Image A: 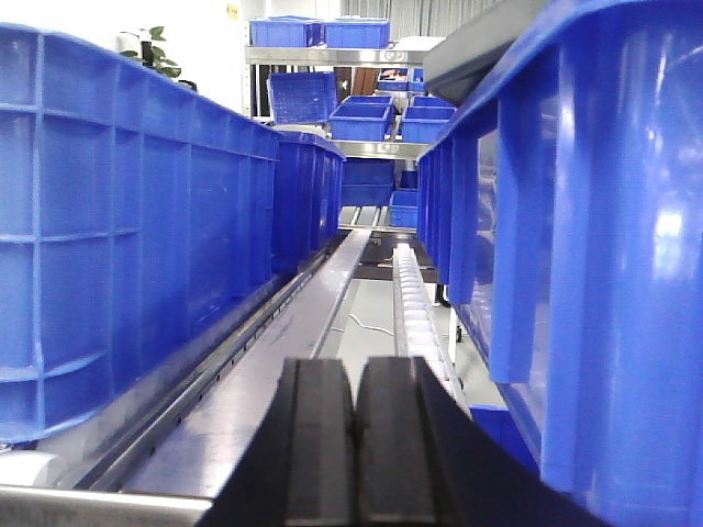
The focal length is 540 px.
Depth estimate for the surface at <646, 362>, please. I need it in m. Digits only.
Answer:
0.145
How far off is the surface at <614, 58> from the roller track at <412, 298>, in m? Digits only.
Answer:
0.490
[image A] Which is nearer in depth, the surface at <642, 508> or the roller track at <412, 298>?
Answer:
surface at <642, 508>
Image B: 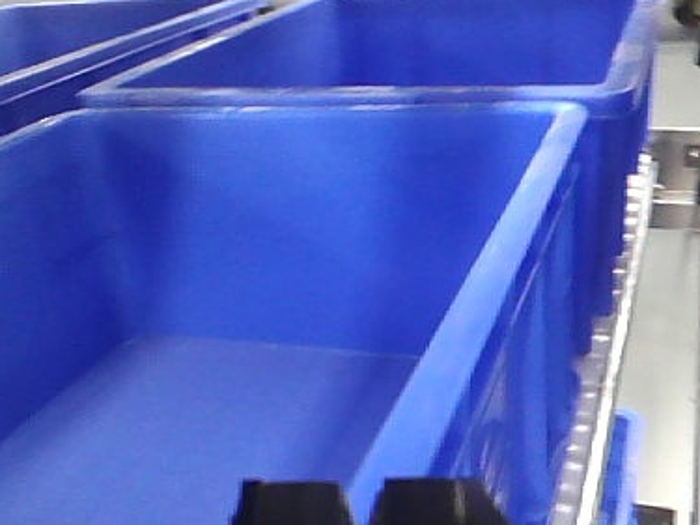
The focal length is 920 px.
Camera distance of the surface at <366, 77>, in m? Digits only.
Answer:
1.035
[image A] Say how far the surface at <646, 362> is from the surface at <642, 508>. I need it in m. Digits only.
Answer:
0.045
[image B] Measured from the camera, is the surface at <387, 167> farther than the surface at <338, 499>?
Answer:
Yes
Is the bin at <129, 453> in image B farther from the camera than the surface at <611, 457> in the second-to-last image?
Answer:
Yes
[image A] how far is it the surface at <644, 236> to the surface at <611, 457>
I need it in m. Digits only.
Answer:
0.066
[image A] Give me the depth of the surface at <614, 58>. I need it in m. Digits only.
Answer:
0.139
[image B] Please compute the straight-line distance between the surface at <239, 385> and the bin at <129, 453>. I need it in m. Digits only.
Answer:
0.082
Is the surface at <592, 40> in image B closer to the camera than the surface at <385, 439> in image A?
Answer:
No
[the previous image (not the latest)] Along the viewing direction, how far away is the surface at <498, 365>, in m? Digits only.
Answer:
0.257
